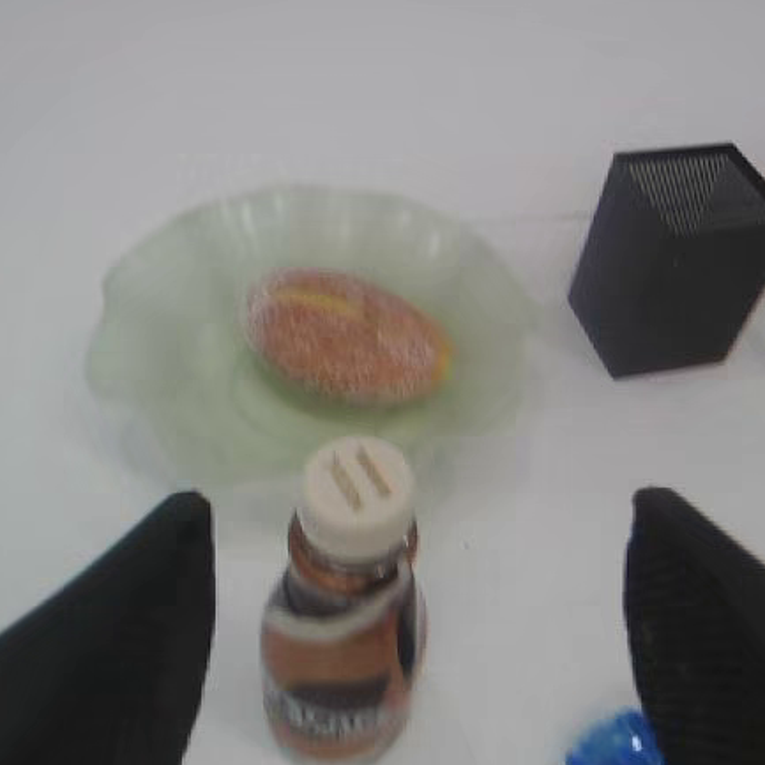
The left/right gap between the gripper fingers and the bread measures 36 mm to the left.
